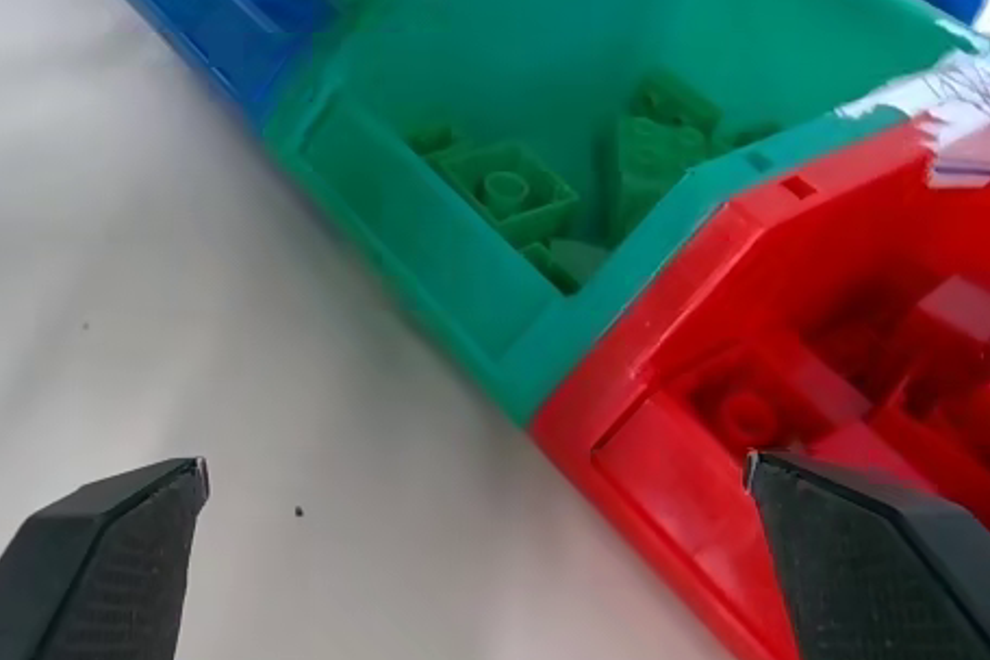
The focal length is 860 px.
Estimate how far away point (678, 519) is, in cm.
18.0
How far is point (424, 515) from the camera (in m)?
0.207
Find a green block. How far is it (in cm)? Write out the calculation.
Location: (506, 185)
Edges: (475, 151), (557, 232)
Size in the image = sqrt((557 - 475)^2 + (232 - 151)^2) = 115 px
Real size ≈ 3.2 cm
Distance = focal length * real size / size in the image = 860 * 3.2 / 115 = 23.9 cm
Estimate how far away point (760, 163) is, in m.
0.187
